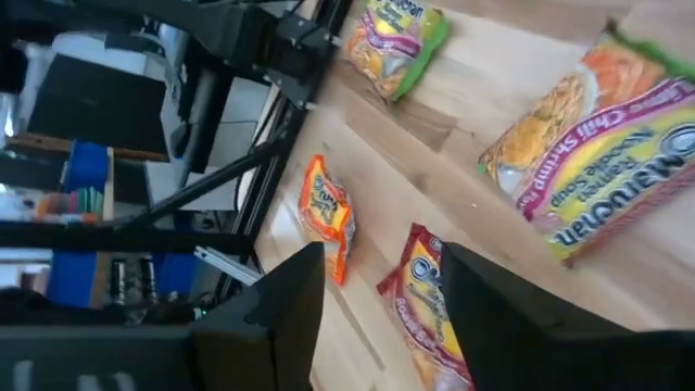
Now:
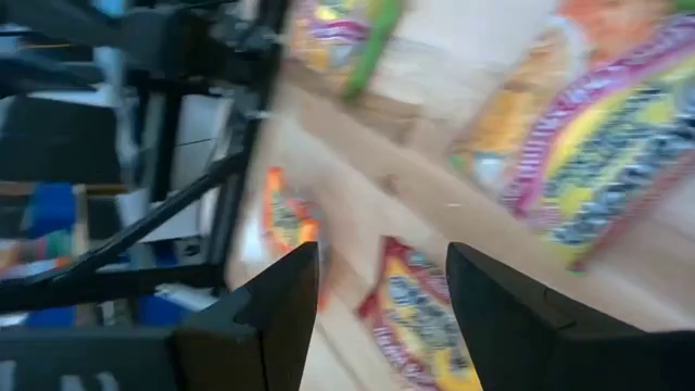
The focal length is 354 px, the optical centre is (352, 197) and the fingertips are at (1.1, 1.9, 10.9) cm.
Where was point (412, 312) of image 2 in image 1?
[430, 288]
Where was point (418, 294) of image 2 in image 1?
[437, 274]
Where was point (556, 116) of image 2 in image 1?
[568, 143]
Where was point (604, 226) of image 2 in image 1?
[593, 234]
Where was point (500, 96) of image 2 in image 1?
[527, 121]
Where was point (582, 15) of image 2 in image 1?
[600, 67]
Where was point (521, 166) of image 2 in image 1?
[536, 179]
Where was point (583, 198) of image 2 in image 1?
[581, 210]
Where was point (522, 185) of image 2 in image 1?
[535, 194]
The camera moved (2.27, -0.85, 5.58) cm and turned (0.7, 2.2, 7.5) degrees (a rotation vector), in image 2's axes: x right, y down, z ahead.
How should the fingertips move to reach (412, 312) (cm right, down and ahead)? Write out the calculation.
Same point in image 1: (430, 288)
Lens distortion: small
Corrected for the turn = (430, 288) rotated by (-0.7, -2.2, -7.5) degrees = (428, 282)
Shift in y = 282 − 312 = -30 px
Pixels from centre = 282 − 197 = 85 px
Depth = (focal length × move down − pixels from centre × move ahead) / shift = (354 × (-0.85) − 85 × 5.58) / (-30) = (-300.9 − 474.3) / (-30) = -775.2 / (-30) = 25.8 cm
Right of the camera = (x − centre x) × depth / focal length = (412 − 352) × 25.8 / 354 = 4.4 cm
Down from the camera = (y − centre y) × depth / focal length = (312 − 197) × 25.8 / 354 = 8.4 cm
Offset = (right, down, depth) − fingertips = (4.4, 8.4, 25.8) − (1.1, 1.9, 10.9) = (3.3, 6.5, 14.9) cm
Between the fingers? no
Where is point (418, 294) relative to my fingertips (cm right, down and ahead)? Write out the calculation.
Same point in image 1: (437, 274)
Lens distortion: small
Corrected for the turn = (437, 274) rotated by (-0.7, -2.2, -7.5) degrees = (432, 267)
Shift in y = 267 − 294 = -27 px
Pixels from centre = 267 − 197 = 70 px
Depth = (focal length × move down − pixels from centre × move ahead) / shift = (354 × (-0.85) − 70 × 5.58) / (-27) = (-300.9 − 390.6) / (-27) = -691.5 / (-27) = 25.6 cm
Right of the camera = (x − centre x) × depth / focal length = (418 − 352) × 25.6 / 354 = 4.8 cm
Down from the camera = (y − centre y) × depth / focal length = (294 − 197) × 25.6 / 354 = 7.0 cm
Offset = (right, down, depth) − fingertips = (4.8, 7.0, 25.6) − (1.1, 1.9, 10.9) = (3.7, 5.1, 14.7) cm
Between the fingers? no
